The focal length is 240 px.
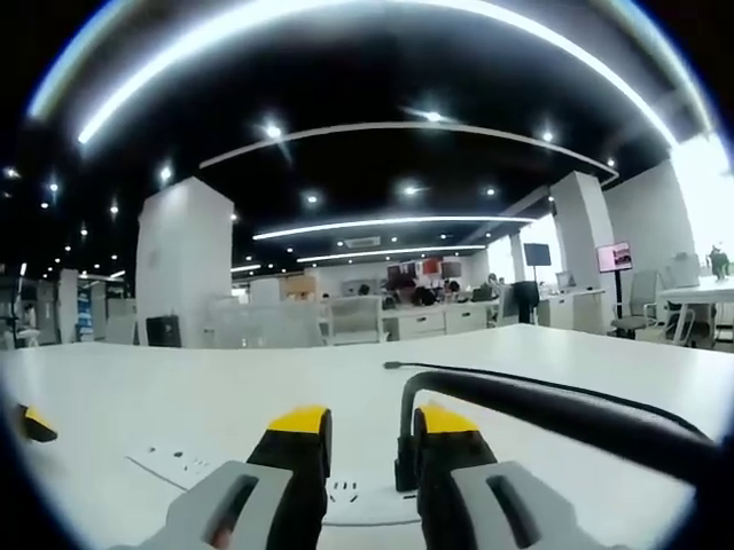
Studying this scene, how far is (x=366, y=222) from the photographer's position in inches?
172.52

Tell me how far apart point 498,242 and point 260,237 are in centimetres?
525.0

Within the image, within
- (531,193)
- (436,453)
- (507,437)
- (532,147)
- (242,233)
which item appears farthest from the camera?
(242,233)

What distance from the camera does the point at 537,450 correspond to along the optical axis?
127 mm

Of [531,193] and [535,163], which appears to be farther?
[531,193]

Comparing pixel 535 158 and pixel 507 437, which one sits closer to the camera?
pixel 507 437

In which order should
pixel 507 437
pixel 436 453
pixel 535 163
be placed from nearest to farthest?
pixel 436 453 → pixel 507 437 → pixel 535 163

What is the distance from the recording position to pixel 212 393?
31.2 cm

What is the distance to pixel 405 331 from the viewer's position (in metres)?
1.971

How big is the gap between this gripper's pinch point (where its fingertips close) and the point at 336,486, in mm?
91

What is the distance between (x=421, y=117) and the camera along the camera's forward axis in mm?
2152

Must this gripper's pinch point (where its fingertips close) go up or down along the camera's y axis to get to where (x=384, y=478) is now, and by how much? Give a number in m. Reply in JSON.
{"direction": "down", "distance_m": 0.082}

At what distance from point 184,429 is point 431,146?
11.489 ft

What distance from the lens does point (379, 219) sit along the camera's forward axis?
4.379 meters

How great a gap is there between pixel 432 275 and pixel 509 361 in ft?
14.674

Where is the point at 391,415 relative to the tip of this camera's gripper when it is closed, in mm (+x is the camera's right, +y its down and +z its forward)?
(12, 84, 120)

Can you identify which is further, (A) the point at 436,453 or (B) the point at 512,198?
(B) the point at 512,198

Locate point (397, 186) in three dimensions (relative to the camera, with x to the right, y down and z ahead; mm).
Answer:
(451, -1778, 3823)

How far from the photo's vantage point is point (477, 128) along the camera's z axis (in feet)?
6.577

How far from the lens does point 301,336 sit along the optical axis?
3.139 feet

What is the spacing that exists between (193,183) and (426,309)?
2.880 meters

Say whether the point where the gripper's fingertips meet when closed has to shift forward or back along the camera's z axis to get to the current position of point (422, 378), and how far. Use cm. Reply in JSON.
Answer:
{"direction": "back", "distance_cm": 3.0}

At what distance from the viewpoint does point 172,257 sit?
1957mm

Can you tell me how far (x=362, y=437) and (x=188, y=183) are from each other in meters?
3.071

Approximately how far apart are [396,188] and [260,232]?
2935 millimetres

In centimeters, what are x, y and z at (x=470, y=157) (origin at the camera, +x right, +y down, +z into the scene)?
(146.5, -196.2, 295.3)

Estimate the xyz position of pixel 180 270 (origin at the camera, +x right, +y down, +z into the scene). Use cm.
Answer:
(-197.9, -21.2, 195.9)
